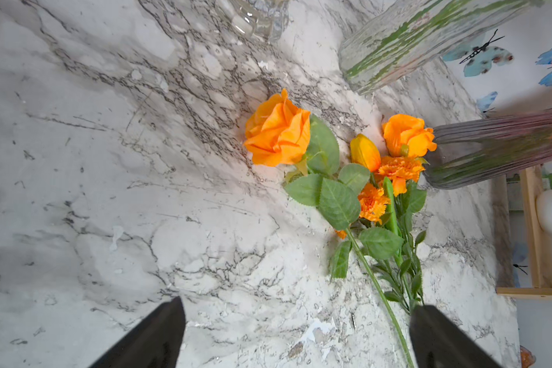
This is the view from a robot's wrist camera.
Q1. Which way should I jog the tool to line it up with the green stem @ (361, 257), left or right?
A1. Pretty sure it's right.

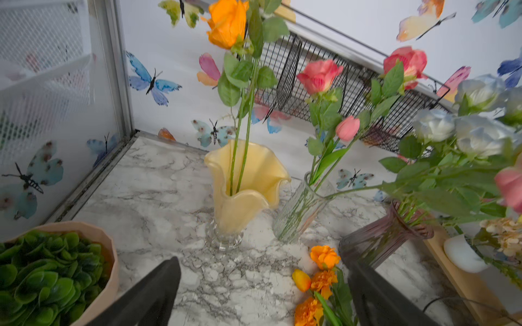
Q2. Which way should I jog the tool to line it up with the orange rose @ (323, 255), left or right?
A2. Pretty sure it's right.

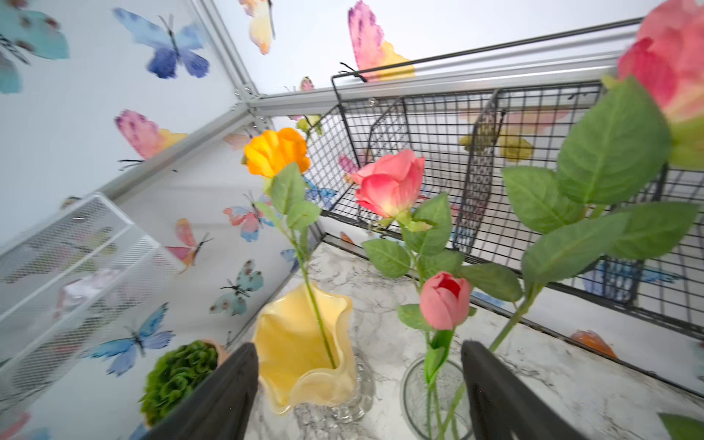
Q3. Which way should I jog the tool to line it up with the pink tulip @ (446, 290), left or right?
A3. Pretty sure it's right.

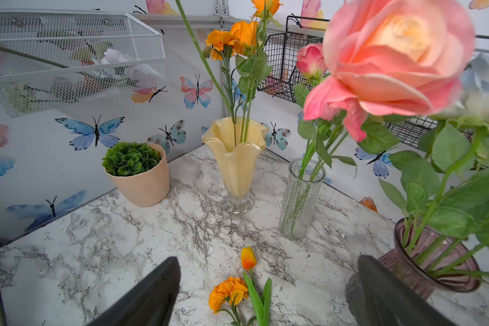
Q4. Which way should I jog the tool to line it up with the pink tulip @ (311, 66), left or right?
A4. Pretty sure it's right.

